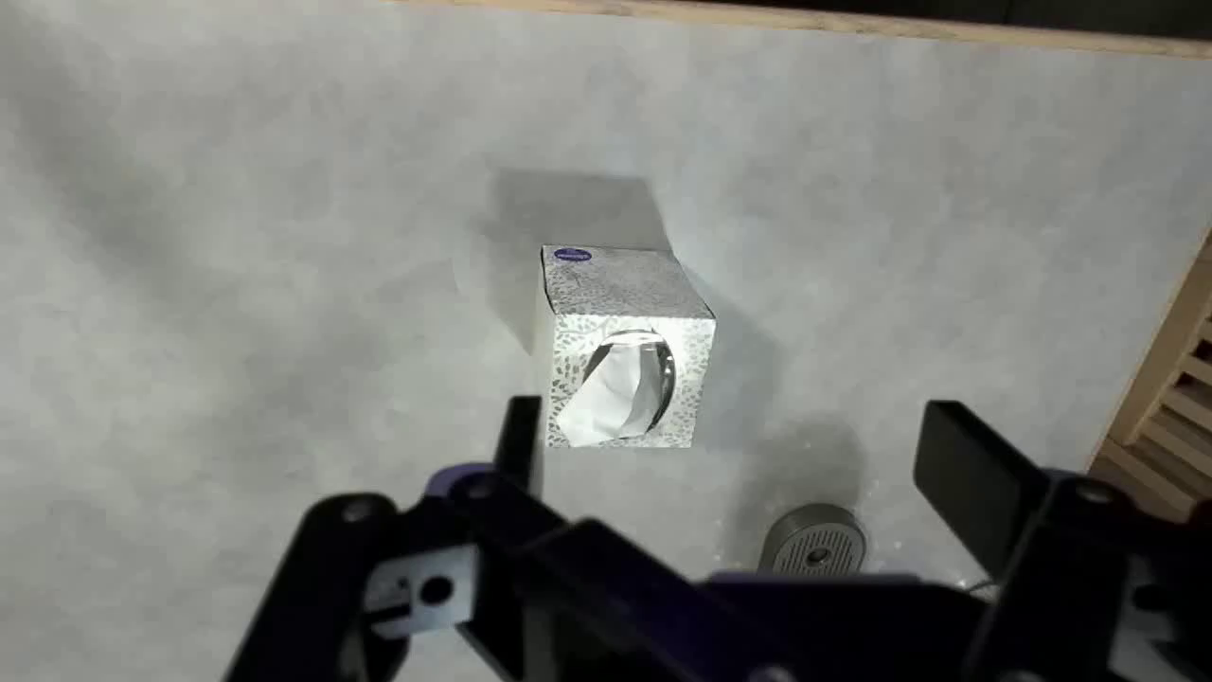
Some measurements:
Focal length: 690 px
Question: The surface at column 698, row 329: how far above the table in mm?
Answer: 132

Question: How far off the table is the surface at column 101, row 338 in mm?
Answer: 0

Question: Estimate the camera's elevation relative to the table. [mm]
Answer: 544

